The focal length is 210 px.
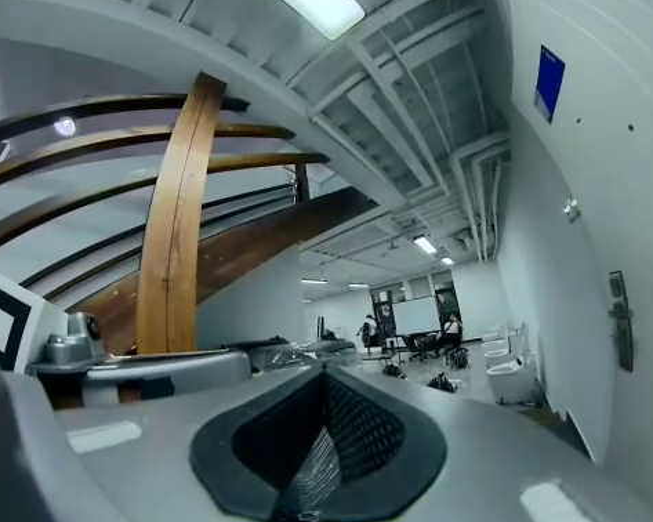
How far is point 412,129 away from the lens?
3.583 feet

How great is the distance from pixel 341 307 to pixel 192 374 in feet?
16.045

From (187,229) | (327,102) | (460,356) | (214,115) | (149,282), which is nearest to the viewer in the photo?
(149,282)

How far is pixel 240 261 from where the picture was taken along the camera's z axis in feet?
2.512

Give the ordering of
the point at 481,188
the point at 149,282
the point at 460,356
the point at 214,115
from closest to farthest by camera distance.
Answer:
the point at 149,282 < the point at 214,115 < the point at 481,188 < the point at 460,356

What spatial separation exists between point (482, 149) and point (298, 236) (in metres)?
1.507

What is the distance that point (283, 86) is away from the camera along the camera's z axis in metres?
0.974

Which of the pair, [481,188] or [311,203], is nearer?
[311,203]

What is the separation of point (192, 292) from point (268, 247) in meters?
0.438

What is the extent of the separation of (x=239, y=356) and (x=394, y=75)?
124.8 centimetres

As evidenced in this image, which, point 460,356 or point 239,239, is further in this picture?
point 460,356

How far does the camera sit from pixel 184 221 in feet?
1.653

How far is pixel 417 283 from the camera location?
4492 mm

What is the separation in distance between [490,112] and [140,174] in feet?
6.499

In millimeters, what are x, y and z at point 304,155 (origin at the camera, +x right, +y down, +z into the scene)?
(-130, -628, 1160)

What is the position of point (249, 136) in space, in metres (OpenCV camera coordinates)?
(-0.375, -0.611, 0.897)

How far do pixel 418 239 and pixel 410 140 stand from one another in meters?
1.746

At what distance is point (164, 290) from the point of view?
424mm

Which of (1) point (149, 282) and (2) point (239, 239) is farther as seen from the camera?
(2) point (239, 239)

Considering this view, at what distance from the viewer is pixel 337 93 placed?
35.61 inches

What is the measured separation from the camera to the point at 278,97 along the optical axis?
2.952 feet

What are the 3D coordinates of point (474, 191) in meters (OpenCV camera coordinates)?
(1.437, -0.682, 1.737)

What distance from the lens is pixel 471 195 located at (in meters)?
1.773
